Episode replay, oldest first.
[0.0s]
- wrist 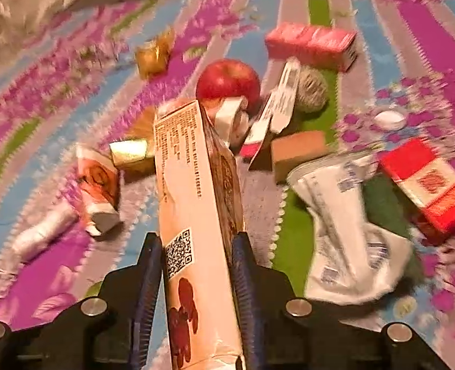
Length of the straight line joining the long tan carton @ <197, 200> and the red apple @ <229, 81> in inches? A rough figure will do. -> 10
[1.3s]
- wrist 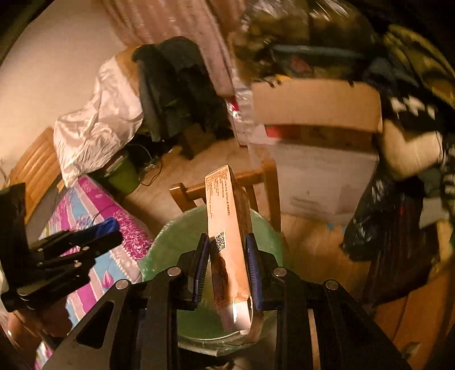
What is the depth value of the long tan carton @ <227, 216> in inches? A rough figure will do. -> 5
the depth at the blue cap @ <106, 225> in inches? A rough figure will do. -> 7
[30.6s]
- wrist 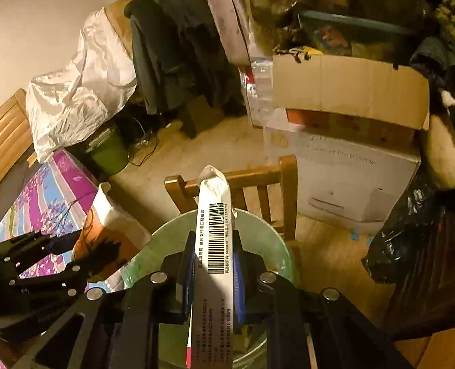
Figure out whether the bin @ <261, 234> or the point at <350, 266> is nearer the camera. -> bin @ <261, 234>
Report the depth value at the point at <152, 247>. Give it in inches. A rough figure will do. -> 12
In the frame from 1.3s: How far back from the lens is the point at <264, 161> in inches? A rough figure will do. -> 14
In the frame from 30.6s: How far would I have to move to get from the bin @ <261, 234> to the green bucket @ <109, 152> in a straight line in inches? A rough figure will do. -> 52
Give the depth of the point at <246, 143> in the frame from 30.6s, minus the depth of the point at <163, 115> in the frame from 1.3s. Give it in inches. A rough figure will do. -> 10
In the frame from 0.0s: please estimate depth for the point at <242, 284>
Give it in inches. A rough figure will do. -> 4
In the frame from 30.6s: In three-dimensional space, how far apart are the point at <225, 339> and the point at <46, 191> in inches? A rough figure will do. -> 34
